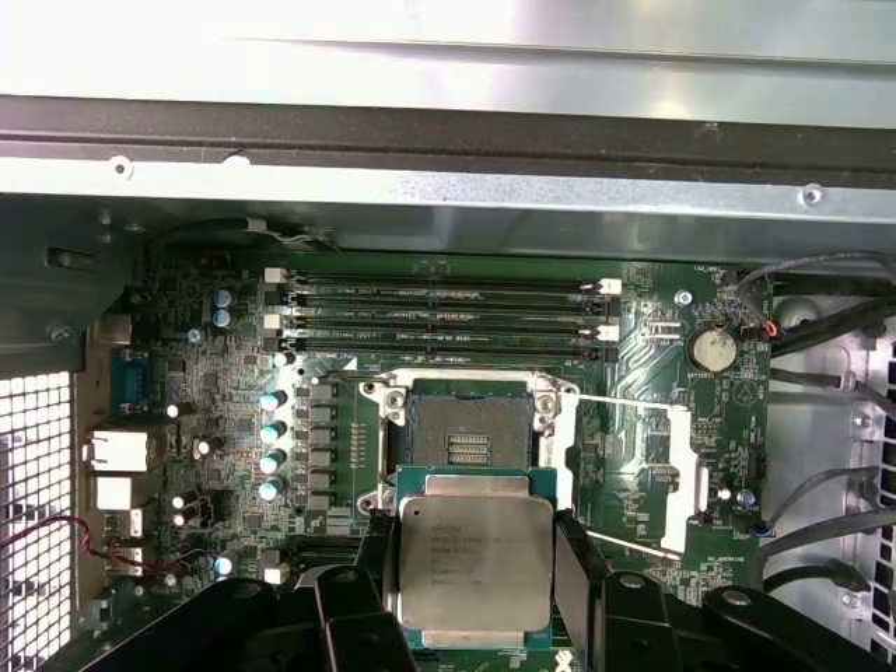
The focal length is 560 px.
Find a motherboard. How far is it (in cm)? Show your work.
Pixel: (310, 374)
Endpoints: (165, 424), (764, 428)
Size in pixels = sqrt((764 - 165)**2 + (428 - 424)**2) = 599 px
Actual size ~ 28.5 cm
Depth = focal length * actual size / size in pixels = 560 * 28.5 / 599 = 26.6 cm
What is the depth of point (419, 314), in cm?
26.1
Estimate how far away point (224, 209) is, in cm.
19.2
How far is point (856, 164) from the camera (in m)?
0.109
